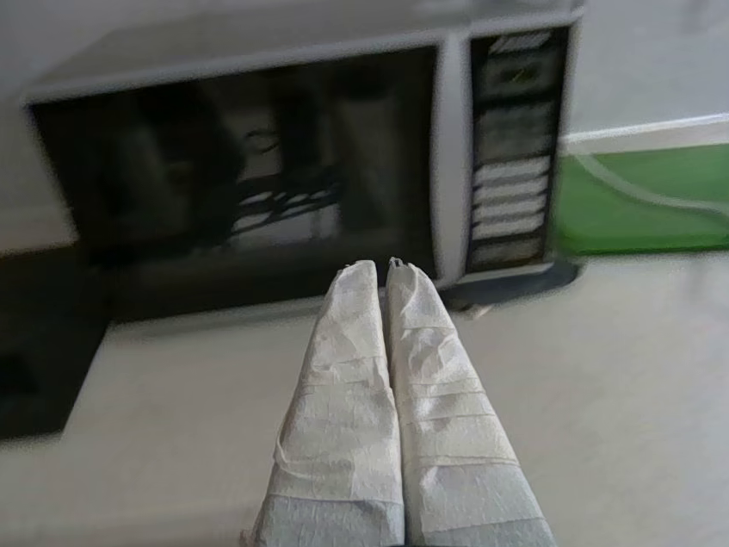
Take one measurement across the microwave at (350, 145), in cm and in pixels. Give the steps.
Physical size: about 47.0 cm
Edges: (53, 177), (561, 123)
Size in the image = sqrt((561 - 53)^2 + (177 - 123)^2) = 511 px
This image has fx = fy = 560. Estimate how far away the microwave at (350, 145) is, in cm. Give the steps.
Distance = focal length * physical size / size in the image = 560 * 47.0 / 511 = 51.5 cm
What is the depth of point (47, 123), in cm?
47.8
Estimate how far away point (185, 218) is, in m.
0.540
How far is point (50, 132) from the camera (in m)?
0.482
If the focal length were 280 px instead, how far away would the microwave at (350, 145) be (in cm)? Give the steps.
Distance = focal length * physical size / size in the image = 280 * 47.0 / 511 = 25.8 cm
